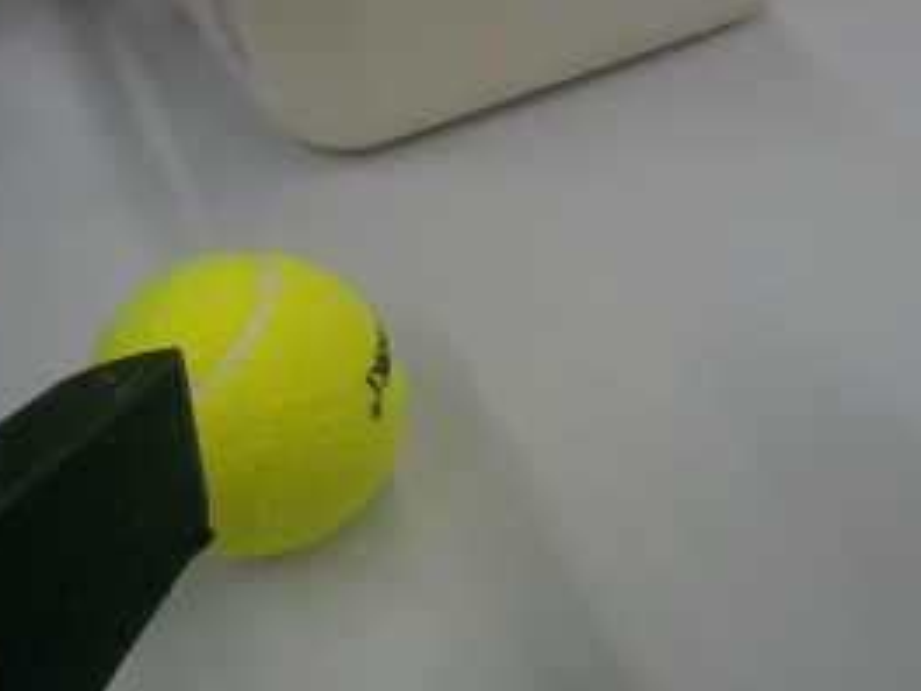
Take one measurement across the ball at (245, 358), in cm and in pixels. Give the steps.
Physical size: about 6.3 cm
Edge pixels: (186, 262), (345, 520)
Size in pixels = sqrt((345 - 186)^2 + (520 - 262)^2) = 303 px
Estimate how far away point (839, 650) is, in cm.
17.1
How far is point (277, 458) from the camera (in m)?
0.144
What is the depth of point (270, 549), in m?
0.158
